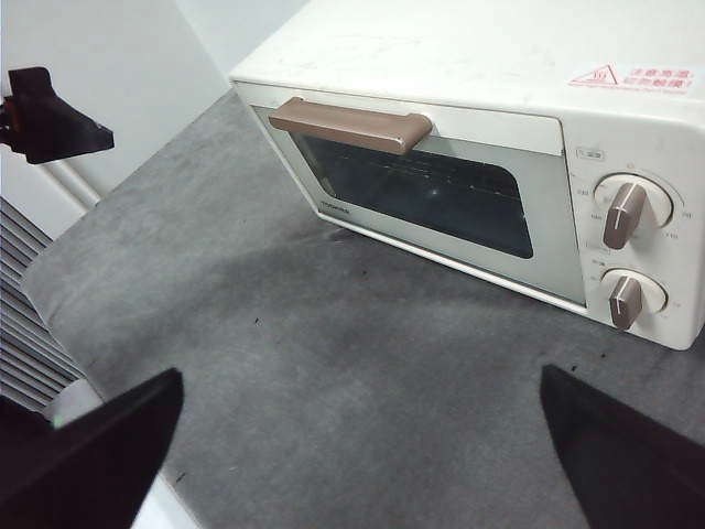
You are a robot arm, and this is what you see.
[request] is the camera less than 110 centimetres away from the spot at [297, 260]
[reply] Yes.
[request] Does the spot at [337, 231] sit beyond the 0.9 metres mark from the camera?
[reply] No.
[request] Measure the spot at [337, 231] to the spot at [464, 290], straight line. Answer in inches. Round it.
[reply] Around 7 inches.
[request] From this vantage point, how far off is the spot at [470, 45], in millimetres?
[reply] Around 301 millimetres.
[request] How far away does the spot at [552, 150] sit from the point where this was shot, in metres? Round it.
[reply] Around 0.25 metres.
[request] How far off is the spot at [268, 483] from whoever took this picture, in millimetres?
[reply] Around 398 millimetres.
